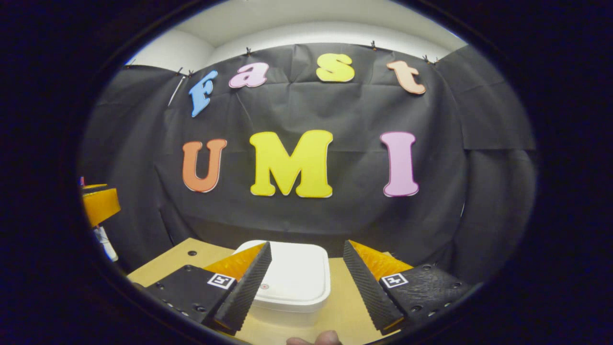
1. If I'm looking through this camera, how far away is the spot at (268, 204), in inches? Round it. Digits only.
24
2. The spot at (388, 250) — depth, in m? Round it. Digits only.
0.60
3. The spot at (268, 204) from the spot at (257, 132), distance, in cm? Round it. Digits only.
34
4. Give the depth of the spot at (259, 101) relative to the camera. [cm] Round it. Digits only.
58
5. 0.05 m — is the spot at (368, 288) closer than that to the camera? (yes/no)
No.
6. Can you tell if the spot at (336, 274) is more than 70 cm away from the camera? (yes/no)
No.
